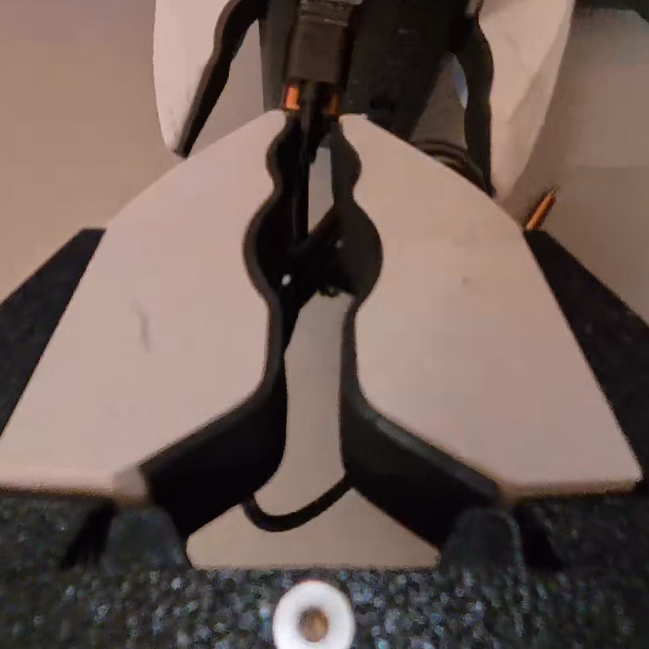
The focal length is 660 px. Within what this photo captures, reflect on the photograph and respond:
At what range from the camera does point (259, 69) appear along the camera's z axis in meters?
0.272

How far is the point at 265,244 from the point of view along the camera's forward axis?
0.098 meters

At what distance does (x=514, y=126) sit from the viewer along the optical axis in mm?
144

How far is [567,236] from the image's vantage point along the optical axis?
0.885 ft

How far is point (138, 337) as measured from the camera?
0.080 m
